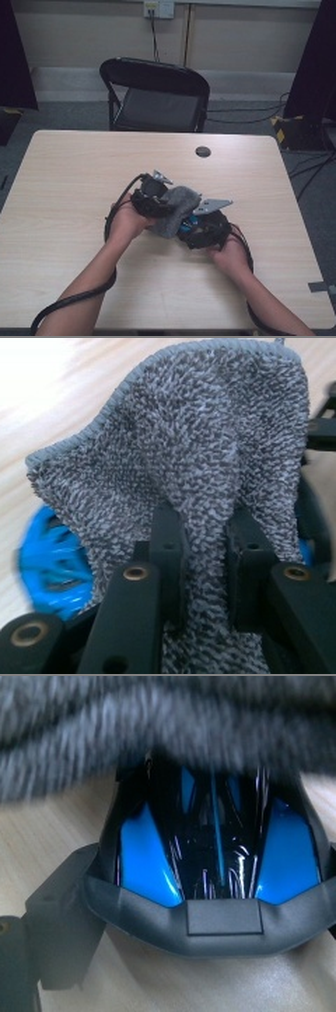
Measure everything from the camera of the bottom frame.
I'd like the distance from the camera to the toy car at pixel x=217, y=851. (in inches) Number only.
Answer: 2.9
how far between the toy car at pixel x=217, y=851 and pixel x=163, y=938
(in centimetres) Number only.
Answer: 2.5
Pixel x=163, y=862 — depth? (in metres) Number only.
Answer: 0.074
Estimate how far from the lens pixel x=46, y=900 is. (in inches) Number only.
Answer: 2.5
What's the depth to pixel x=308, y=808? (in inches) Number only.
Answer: 3.1
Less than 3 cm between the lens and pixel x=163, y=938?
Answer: no
